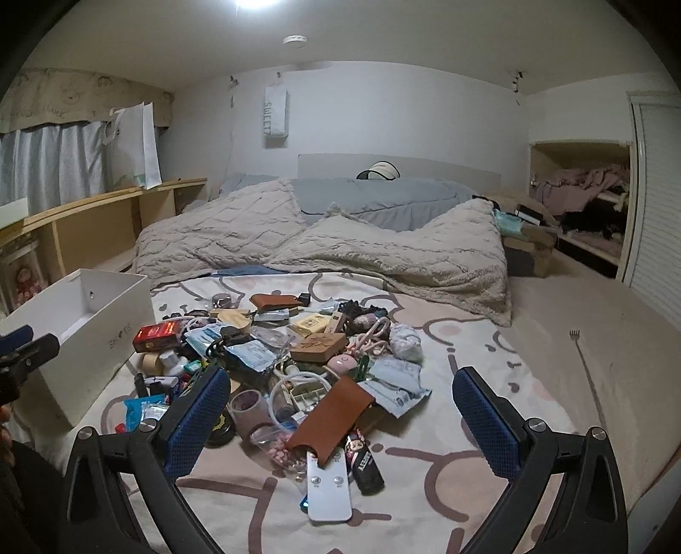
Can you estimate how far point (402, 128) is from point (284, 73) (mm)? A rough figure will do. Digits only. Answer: 725
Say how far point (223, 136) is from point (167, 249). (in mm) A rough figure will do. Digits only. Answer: 935
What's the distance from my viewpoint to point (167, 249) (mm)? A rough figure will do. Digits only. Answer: 667
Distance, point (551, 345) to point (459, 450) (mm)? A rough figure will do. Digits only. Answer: 374
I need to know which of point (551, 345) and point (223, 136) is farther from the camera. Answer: point (223, 136)
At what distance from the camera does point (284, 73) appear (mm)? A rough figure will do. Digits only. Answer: 1030
